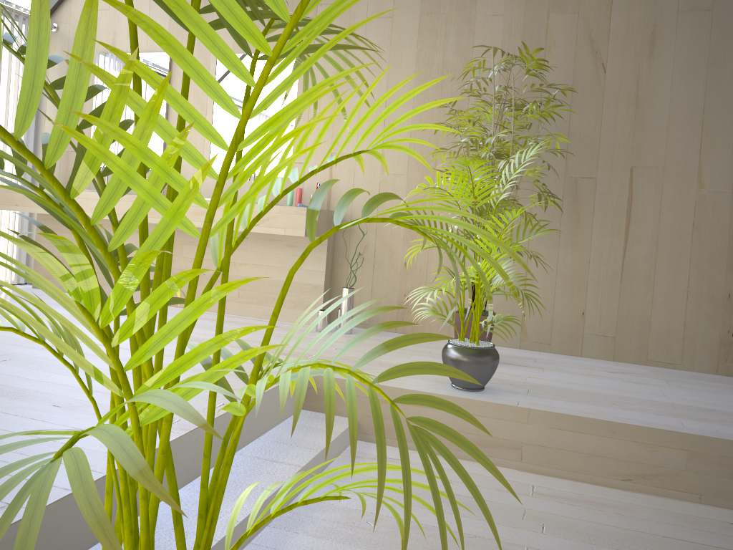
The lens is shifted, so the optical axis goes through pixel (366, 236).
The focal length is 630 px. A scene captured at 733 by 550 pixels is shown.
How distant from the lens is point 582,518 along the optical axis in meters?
2.23

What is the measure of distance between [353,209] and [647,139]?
6.12ft

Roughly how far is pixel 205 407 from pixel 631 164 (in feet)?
9.24

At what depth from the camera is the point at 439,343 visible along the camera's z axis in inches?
155

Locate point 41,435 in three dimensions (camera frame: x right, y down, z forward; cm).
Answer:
(-98, 60, 190)

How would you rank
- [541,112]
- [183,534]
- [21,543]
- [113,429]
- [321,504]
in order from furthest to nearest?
[541,112] > [321,504] > [183,534] > [113,429] > [21,543]

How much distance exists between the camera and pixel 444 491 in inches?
93.2

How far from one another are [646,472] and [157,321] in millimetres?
2833

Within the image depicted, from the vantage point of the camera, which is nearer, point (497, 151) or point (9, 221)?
point (497, 151)

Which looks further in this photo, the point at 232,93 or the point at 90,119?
the point at 232,93

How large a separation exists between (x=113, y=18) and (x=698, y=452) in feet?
15.6

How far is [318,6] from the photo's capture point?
436 centimetres

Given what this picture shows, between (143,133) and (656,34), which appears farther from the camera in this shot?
(656,34)

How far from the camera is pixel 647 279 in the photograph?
12.3ft

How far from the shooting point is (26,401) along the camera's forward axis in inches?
87.0

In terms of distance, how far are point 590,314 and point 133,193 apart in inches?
132

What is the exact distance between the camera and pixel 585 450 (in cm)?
256

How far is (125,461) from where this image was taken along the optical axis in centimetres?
46

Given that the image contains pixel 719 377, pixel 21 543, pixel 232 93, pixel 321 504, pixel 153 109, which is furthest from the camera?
pixel 232 93

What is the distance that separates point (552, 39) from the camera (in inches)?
154

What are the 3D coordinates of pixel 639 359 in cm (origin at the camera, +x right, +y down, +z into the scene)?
(162, 72, 375)

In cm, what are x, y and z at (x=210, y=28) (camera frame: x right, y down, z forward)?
(-12, -17, 50)

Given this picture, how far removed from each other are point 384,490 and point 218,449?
625 millimetres
